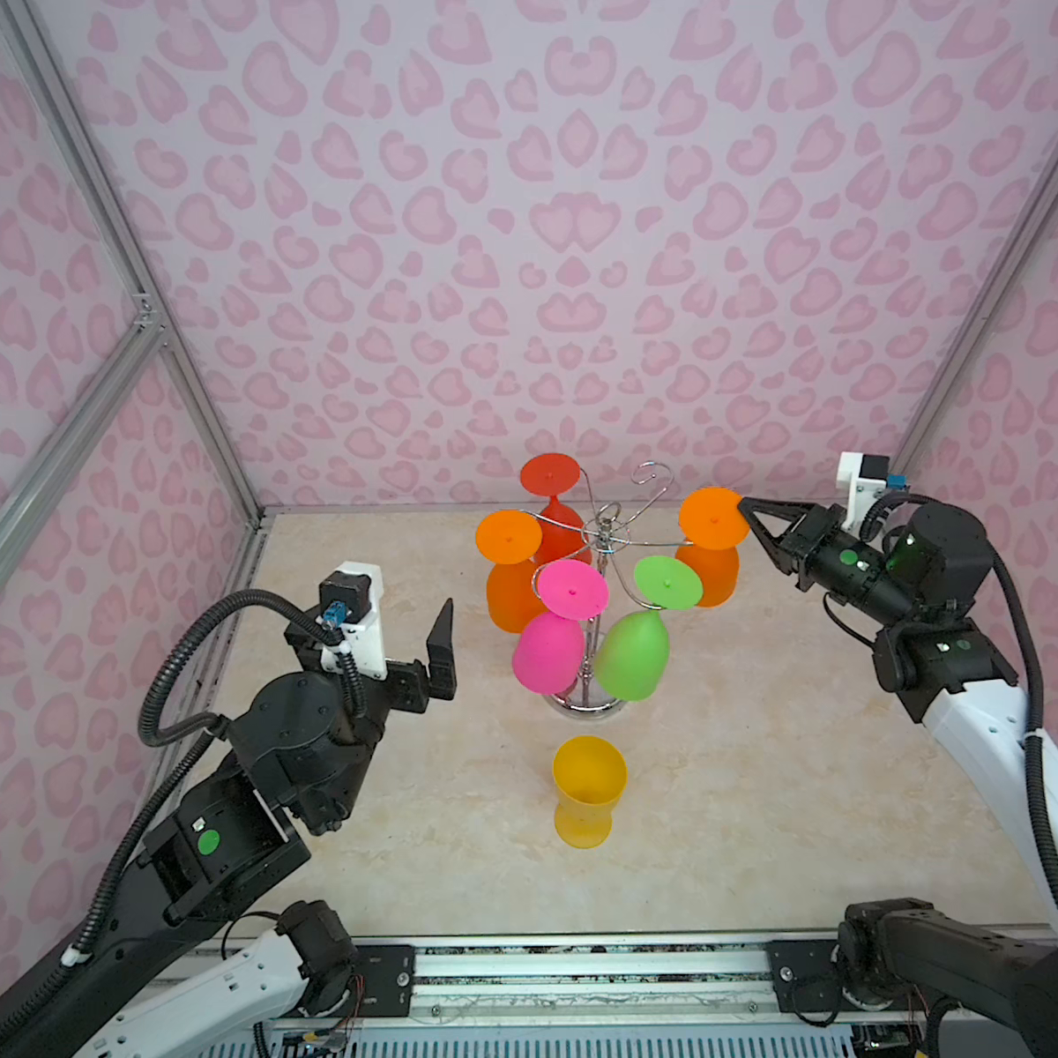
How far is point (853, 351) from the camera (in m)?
1.03
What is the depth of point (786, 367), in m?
1.05
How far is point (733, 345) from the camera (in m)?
1.02
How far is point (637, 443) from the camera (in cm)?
116.3
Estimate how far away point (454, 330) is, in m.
1.00
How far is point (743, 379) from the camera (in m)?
1.07
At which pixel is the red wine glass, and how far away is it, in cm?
(552, 475), 81.5 cm
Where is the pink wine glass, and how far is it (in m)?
(548, 654), 0.767 m
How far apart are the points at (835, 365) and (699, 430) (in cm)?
23.0
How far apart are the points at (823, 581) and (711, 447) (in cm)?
57.0
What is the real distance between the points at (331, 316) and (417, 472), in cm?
31.5
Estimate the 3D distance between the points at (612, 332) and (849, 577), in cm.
56.1
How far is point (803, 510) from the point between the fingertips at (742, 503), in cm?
6.7
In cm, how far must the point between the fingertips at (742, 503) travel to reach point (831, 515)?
10.7
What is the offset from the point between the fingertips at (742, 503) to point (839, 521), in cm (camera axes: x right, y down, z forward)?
6.6, 2.4, -8.3
